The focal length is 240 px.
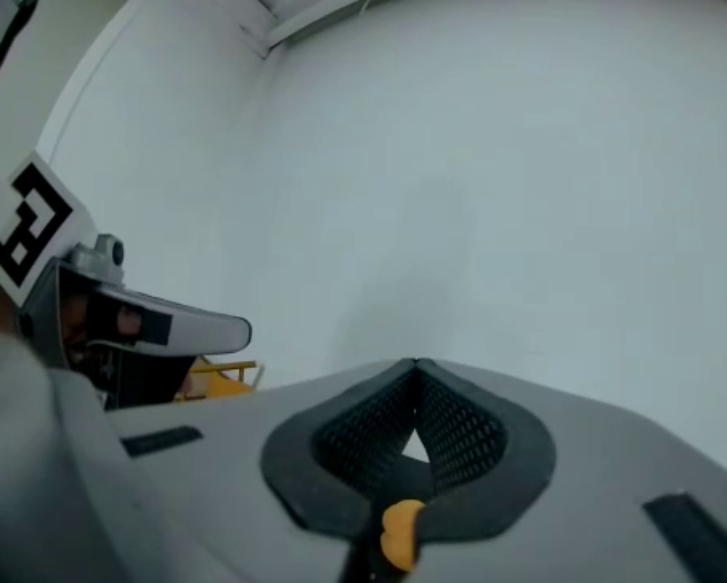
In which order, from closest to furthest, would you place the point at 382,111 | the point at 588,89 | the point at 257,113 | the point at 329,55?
the point at 588,89, the point at 382,111, the point at 329,55, the point at 257,113

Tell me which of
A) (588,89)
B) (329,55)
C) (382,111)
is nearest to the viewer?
(588,89)

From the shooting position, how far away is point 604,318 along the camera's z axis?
1.191 ft

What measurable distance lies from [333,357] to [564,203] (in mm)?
757

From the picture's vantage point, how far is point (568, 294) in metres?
0.405

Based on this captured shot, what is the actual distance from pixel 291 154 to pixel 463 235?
0.805 metres

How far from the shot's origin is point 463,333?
54.3 centimetres

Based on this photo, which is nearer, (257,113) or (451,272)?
(451,272)

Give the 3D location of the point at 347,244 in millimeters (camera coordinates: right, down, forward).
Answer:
(-51, -140, 738)

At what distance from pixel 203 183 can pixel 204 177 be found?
3.6cm

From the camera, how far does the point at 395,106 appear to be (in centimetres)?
64.9

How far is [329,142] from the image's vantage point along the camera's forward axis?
2.641 feet

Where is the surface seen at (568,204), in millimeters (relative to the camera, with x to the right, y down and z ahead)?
(450, -179, 391)

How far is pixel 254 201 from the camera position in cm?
105.2

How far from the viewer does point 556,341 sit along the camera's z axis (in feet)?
1.391

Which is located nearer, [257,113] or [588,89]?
[588,89]

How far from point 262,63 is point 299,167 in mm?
1153

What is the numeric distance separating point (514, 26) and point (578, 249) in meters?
0.782

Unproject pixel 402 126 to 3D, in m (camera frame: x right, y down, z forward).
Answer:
(0.101, -0.508, 0.634)

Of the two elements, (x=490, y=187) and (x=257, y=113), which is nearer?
(x=490, y=187)

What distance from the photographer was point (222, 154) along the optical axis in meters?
1.210

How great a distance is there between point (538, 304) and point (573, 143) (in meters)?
0.404

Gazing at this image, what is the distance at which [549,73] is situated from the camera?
0.365 m
